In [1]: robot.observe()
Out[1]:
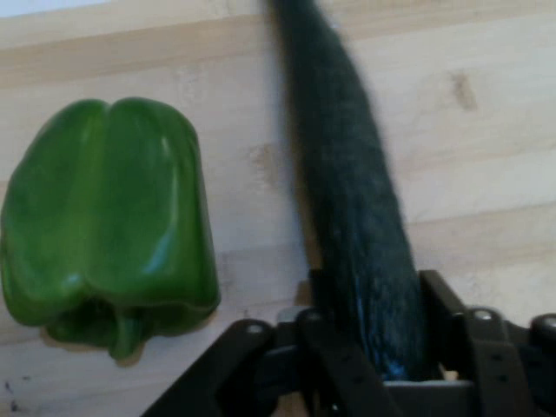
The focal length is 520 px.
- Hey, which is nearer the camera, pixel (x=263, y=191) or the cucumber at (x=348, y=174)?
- The cucumber at (x=348, y=174)
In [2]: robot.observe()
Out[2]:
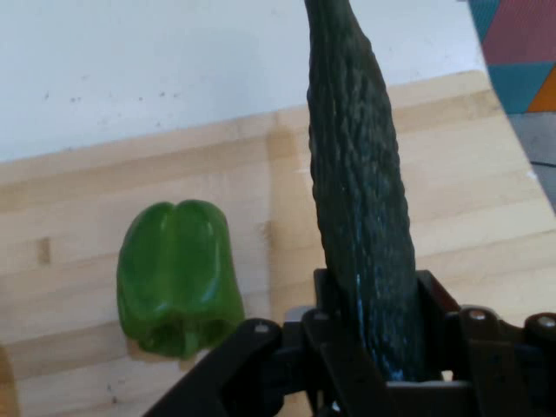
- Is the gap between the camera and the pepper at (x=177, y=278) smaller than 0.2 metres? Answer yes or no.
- No
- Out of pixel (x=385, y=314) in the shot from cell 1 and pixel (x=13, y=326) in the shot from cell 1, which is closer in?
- Pixel (x=385, y=314) in the shot from cell 1
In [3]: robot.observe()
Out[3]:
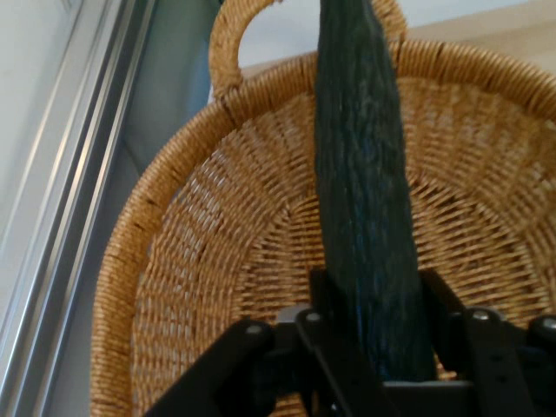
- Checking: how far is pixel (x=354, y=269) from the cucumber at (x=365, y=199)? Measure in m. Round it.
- Roughly 0.02 metres
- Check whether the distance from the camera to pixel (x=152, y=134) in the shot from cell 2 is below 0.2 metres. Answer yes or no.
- No
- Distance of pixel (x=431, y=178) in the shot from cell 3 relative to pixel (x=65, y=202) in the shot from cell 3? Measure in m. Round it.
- Roughly 0.29 metres
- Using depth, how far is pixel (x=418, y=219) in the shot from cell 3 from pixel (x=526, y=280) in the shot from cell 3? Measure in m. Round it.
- Roughly 0.06 metres
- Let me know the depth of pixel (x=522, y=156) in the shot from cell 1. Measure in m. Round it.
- Roughly 0.23 metres
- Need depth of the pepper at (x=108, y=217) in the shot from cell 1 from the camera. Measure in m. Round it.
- Roughly 0.16 metres
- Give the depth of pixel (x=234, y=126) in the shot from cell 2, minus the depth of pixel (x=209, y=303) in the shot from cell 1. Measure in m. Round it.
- 0.22 metres
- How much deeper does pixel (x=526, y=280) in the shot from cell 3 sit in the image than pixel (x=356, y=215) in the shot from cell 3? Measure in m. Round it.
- Roughly 0.12 metres
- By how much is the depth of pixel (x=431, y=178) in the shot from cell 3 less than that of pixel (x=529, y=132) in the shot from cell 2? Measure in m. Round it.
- 0.77 metres
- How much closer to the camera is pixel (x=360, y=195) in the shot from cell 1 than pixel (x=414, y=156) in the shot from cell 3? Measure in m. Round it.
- 0.14 metres
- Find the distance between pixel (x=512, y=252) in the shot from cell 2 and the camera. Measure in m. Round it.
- Roughly 0.34 metres
